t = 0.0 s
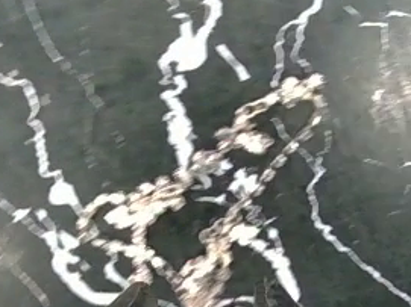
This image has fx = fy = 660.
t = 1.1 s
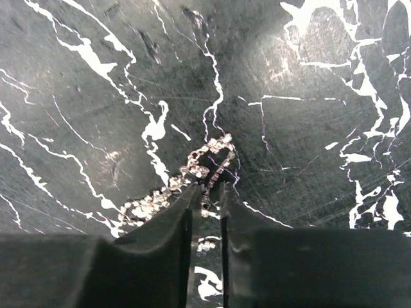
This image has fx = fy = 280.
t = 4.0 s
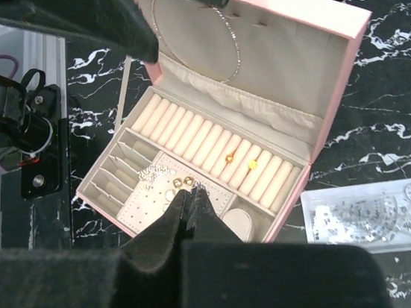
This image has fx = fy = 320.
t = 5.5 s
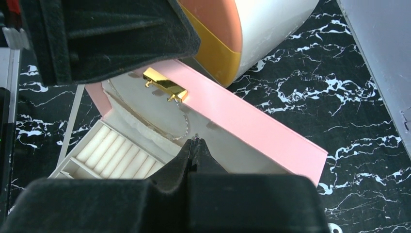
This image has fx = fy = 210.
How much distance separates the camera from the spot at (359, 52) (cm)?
46
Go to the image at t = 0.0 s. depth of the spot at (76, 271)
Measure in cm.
20
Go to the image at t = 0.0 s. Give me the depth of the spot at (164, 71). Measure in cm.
18
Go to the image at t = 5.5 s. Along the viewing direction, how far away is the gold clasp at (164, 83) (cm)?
14
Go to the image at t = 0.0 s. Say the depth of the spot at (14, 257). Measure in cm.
20
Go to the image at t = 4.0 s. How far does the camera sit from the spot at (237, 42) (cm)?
30
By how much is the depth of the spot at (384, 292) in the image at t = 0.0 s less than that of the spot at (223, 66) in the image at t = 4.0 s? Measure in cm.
14
